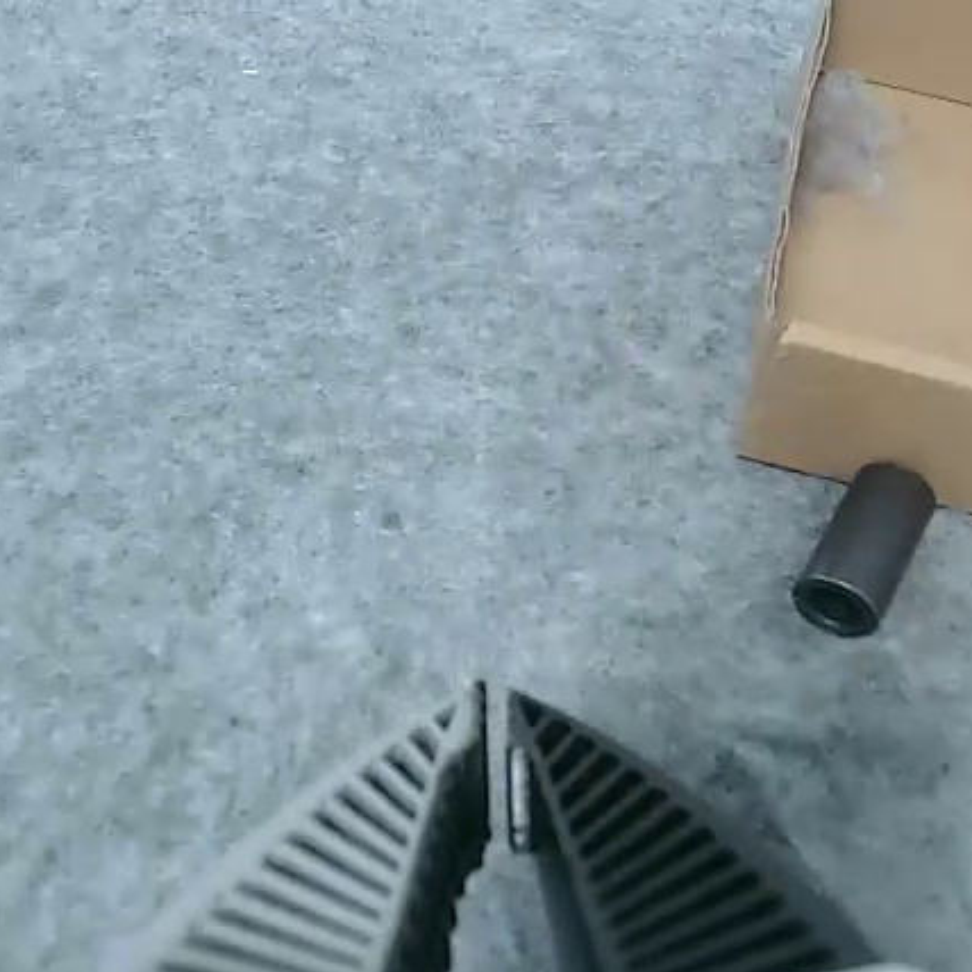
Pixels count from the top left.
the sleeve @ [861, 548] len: 3.7 centimeters
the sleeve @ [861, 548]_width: 1.7 centimeters
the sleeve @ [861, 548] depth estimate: 19.5 centimeters
